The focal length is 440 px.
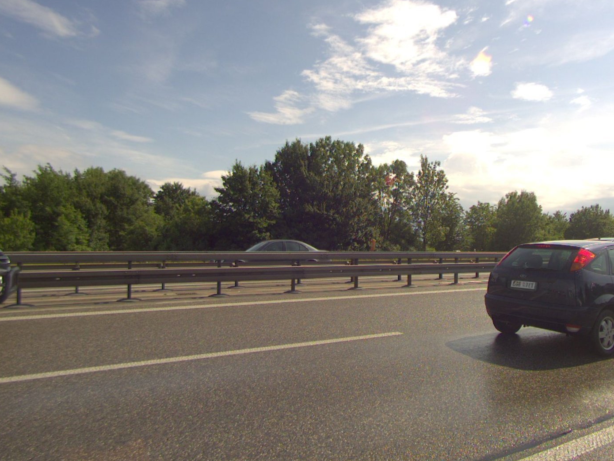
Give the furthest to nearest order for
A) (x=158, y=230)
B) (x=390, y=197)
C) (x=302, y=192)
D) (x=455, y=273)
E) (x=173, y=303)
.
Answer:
(x=390, y=197), (x=302, y=192), (x=158, y=230), (x=455, y=273), (x=173, y=303)

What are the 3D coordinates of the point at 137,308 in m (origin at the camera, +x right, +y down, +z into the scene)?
(-3.16, 1.41, 8.39)

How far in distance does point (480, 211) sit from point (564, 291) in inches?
2556

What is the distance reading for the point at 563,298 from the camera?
5.14 m

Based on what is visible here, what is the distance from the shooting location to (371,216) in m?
46.0

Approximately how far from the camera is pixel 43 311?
26.1 feet

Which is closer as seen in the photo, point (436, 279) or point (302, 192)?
point (436, 279)

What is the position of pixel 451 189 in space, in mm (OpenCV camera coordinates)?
(21215, -5786, 62371)

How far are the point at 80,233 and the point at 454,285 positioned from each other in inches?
1758

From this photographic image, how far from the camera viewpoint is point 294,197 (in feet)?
140

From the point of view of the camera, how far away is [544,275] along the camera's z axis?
17.2 feet

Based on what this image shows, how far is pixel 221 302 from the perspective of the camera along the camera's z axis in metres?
9.20

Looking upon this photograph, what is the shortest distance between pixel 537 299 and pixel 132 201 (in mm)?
57418

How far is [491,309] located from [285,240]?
107 ft

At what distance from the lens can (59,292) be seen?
10593 mm

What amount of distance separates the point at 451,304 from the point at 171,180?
6712cm

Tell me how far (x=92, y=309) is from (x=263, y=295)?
3.51 metres

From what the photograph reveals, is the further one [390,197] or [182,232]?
[390,197]

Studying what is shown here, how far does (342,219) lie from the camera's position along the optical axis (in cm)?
3829

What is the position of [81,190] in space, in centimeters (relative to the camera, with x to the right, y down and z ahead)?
(-2449, -418, 4948)

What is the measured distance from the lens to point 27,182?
187 feet

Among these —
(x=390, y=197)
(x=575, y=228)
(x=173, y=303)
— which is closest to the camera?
(x=173, y=303)

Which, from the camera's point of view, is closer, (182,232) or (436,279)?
(436,279)
